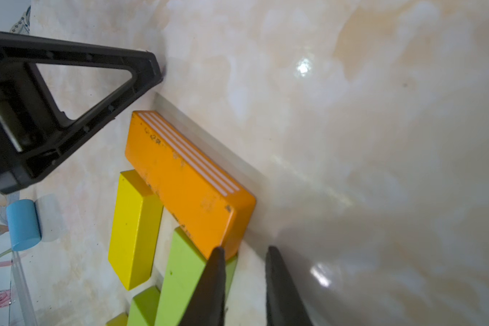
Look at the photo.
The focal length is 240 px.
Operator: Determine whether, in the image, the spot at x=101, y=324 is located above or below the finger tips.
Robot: below
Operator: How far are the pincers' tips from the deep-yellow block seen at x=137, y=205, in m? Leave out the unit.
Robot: 0.074
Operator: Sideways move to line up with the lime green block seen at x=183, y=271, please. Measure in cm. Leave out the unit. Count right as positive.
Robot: -3.0
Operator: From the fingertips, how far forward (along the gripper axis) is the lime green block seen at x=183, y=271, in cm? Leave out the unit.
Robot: 0.7
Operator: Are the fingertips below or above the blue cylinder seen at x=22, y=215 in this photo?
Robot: below
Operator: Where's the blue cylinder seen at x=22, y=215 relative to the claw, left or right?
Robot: left
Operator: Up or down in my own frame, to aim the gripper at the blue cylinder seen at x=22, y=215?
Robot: down
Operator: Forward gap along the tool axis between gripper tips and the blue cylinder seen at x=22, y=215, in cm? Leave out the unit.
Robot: 18.0
